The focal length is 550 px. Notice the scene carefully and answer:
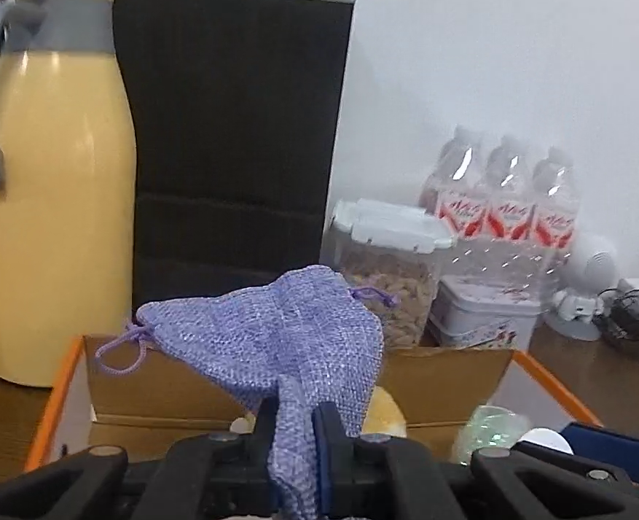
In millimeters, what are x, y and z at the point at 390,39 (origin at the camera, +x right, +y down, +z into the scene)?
(80, -246, 571)

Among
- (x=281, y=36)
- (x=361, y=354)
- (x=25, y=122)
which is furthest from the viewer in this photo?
(x=281, y=36)

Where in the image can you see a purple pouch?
[275,332]

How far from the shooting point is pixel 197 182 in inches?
19.38

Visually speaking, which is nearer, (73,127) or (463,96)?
(73,127)

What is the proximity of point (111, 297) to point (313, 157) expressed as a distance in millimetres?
217

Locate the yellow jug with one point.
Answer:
(49, 230)

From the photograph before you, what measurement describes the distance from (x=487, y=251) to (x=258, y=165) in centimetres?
28.3

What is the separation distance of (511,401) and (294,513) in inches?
12.91

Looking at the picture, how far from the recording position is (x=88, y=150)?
35.2cm

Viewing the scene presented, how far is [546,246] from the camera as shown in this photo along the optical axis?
609 millimetres

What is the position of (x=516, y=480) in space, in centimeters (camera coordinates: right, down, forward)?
(3.4, 3.7, 8.3)

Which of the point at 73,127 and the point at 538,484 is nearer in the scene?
the point at 538,484

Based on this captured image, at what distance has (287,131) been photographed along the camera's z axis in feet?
1.58

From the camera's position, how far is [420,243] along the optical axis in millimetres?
493

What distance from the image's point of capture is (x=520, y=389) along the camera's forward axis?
38.9cm

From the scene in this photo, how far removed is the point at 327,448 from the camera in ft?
0.36

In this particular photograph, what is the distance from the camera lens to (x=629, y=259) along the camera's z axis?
0.69 m

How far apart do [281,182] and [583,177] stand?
41.0 centimetres
